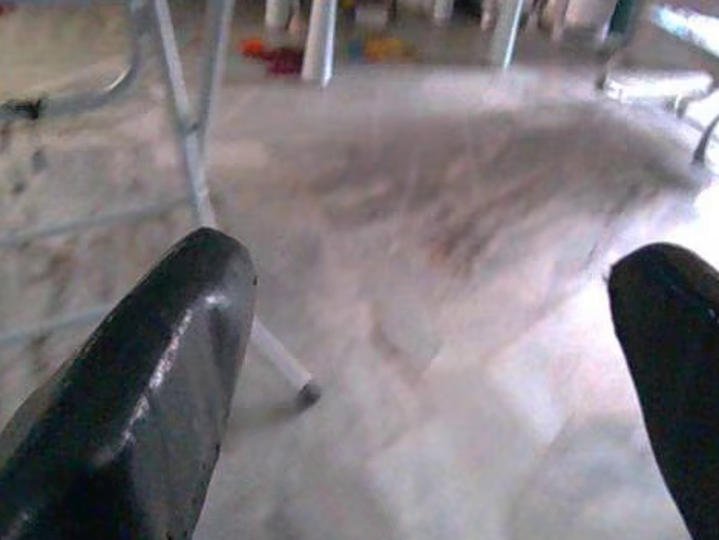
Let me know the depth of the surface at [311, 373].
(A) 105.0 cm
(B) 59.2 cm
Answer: (A)
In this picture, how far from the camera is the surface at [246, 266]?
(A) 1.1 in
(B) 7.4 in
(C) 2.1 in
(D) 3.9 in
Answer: (D)
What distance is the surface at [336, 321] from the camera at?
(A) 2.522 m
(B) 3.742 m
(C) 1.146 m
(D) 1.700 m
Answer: (C)
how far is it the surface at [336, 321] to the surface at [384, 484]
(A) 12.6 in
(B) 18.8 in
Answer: (A)
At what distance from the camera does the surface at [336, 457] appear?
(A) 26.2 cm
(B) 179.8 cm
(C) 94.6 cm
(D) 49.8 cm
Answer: (C)
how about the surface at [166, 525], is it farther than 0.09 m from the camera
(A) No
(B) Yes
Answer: (A)
